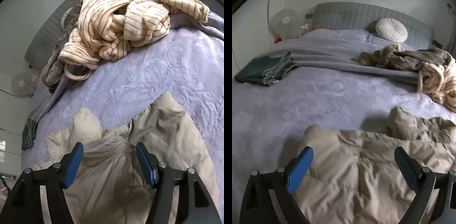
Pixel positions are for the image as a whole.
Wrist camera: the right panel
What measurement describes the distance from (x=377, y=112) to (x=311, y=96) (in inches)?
8.09

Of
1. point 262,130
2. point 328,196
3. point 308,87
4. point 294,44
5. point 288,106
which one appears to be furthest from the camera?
point 294,44

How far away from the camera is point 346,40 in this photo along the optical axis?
2.265 ft

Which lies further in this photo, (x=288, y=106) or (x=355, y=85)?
(x=355, y=85)

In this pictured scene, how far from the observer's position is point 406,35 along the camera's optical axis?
807 millimetres

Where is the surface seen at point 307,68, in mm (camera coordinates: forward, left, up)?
(435, 169, 197)

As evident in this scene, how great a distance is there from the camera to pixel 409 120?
0.658 ft

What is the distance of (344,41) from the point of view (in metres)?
0.670

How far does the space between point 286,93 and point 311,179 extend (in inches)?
11.03

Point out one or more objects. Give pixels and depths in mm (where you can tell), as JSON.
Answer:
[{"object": "lavender embossed bedspread", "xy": [301, 96], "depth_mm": 311}, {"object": "beige padded coat", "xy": [370, 165]}, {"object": "dark teal folded clothes", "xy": [264, 70]}]

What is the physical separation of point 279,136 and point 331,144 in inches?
5.50

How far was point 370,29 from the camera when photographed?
968mm

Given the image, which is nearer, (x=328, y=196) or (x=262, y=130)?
(x=328, y=196)

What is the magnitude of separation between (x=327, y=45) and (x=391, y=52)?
18.44 inches

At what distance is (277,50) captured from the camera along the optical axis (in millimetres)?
510

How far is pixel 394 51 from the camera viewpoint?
0.344 m

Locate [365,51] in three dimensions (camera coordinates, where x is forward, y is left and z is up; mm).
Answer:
(569, -125, 377)

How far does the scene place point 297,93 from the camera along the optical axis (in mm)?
319
